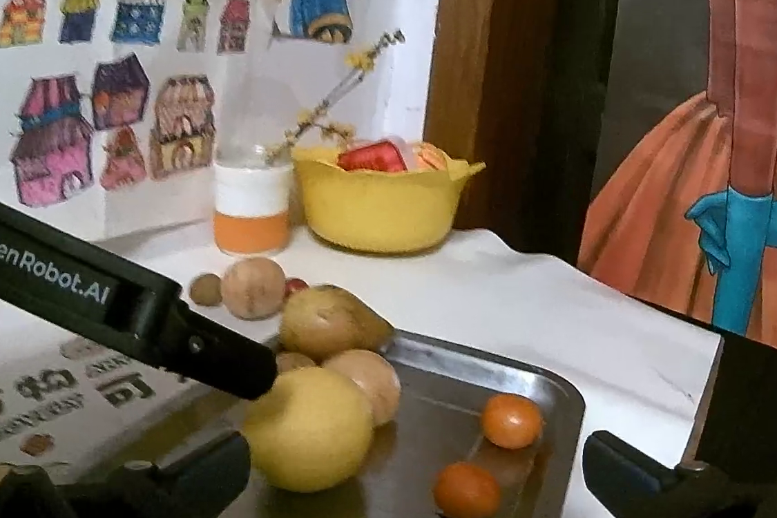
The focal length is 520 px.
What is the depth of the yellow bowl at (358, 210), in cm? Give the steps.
Physical size ≈ 16.6 cm
Opposite edges: (301, 197), (456, 207)
Apparent size = √((456 − 301)² + (207 − 197)²) = 155 px
Depth = focal length × physical size ÷ apparent size = 520 × 16.6 ÷ 155 = 55.7 cm
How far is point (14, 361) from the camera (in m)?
0.277
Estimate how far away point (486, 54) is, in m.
0.593
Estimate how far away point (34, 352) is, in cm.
29.2
